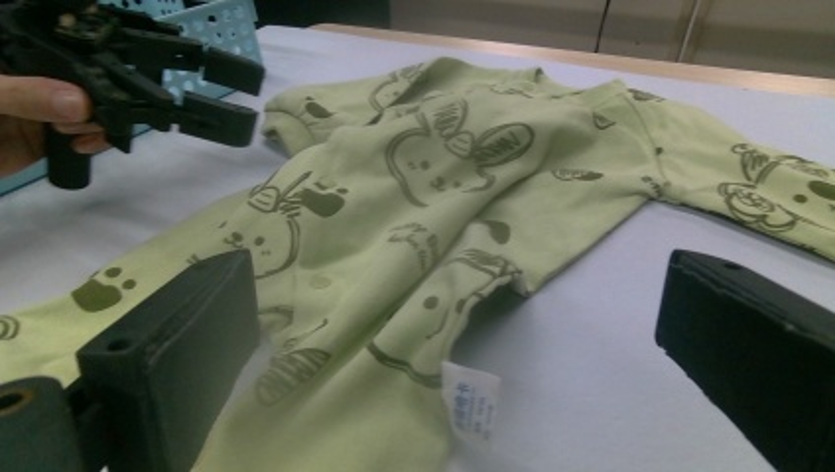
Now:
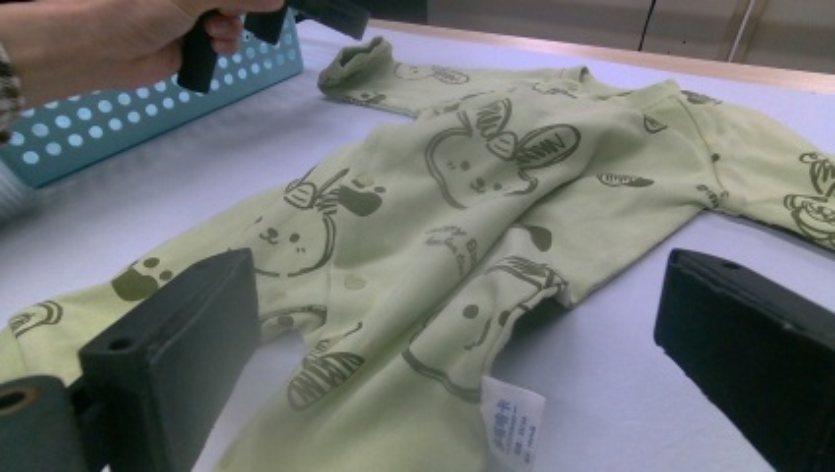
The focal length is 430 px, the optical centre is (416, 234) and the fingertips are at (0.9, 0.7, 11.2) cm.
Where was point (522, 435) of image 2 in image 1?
[481, 415]
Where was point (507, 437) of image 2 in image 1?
[467, 418]
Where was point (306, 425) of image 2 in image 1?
[275, 420]
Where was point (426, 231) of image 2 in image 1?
[388, 229]
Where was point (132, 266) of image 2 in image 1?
[92, 276]
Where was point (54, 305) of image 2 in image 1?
[10, 320]
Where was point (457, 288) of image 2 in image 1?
[420, 282]
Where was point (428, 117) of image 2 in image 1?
[389, 118]
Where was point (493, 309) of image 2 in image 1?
[451, 299]
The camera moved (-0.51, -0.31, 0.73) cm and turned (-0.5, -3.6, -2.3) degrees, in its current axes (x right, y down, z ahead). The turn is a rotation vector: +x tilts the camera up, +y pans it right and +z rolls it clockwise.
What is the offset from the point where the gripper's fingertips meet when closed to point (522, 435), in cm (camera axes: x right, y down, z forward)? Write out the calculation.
Match in image 1: (481, 415)
Lens distortion: small
Without the rotation = (481, 415) rotated by (0.5, 3.6, 2.3) degrees = (501, 416)
Parallax in x = 501 - 522 = -21 px
Pixels from centre = 501 - 416 = 85 px
Depth = (focal length * move right - pixels from centre * move ahead) / parallax = (430 * (-0.51) - 85 * 0.73) / (-21) = (-219.3 - 62.05) / (-21) = -281.35 / (-21) = 13.4 cm
Right of the camera = (x - centre x) * depth / focal length = (522 - 416) * 13.4 / 430 = 3.3 cm
Down from the camera = (y - centre y) * depth / focal length = (435 - 234) * 13.4 / 430 = 6.3 cm
From the fingertips = (right, down, depth) - fingertips = (3.3, 6.3, 13.4) - (0.9, 0.7, 11.2) = (2.4, 5.6, 2.2) cm
If I closed now, would that point be between the fingertips? no
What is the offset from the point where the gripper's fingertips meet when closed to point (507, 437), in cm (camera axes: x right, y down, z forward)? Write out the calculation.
Match in image 1: (467, 418)
Lens distortion: small
Without the rotation = (467, 418) rotated by (0.5, 3.6, 2.3) degrees = (487, 418)
Parallax in x = 487 - 507 = -20 px
Pixels from centre = 487 - 416 = 71 px
Depth = (focal length * move right - pixels from centre * move ahead) / parallax = (430 * (-0.51) - 71 * 0.73) / (-20) = (-219.3 - 51.83) / (-20) = -271.13 / (-20) = 13.6 cm
Right of the camera = (x - centre x) * depth / focal length = (507 - 416) * 13.6 / 430 = 2.9 cm
Down from the camera = (y - centre y) * depth / focal length = (437 - 234) * 13.6 / 430 = 6.4 cm
From the fingertips = (right, down, depth) - fingertips = (2.9, 6.4, 13.6) - (0.9, 0.7, 11.2) = (2.0, 5.7, 2.4) cm
If I closed now, would that point be between the fingertips? no
